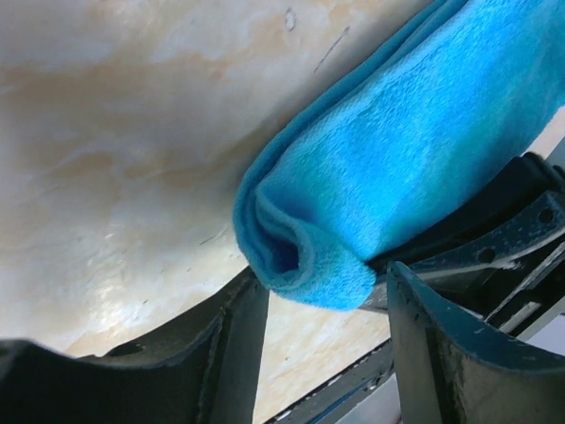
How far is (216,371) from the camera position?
7.9cm

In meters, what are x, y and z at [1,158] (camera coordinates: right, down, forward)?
(-0.061, -0.012, 0.097)

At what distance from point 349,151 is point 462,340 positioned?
96 millimetres

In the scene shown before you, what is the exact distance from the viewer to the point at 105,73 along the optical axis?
0.326 ft

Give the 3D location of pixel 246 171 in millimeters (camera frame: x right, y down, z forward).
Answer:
(-12, -14, 147)

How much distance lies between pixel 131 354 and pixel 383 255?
16.1 centimetres

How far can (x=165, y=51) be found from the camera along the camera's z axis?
105 mm

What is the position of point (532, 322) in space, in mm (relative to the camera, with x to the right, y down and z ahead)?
(132, 59, 203)

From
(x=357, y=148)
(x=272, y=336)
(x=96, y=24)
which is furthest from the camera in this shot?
(x=272, y=336)

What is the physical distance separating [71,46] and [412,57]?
0.11 meters

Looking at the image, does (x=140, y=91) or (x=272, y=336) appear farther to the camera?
(x=272, y=336)

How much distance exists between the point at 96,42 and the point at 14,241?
0.05 meters

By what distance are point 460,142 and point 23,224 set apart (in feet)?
0.60

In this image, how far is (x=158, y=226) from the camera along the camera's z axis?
137 mm

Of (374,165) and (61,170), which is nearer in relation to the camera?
(61,170)

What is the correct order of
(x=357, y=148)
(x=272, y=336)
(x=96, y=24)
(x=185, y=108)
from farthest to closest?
(x=272, y=336) → (x=357, y=148) → (x=185, y=108) → (x=96, y=24)

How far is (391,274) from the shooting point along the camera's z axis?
132 millimetres

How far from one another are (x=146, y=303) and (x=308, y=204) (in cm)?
7.0

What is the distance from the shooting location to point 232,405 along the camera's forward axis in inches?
3.65

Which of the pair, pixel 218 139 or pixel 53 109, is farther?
pixel 218 139

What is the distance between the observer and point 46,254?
0.12 meters

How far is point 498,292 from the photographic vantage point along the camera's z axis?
205mm

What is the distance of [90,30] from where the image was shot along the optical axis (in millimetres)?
93
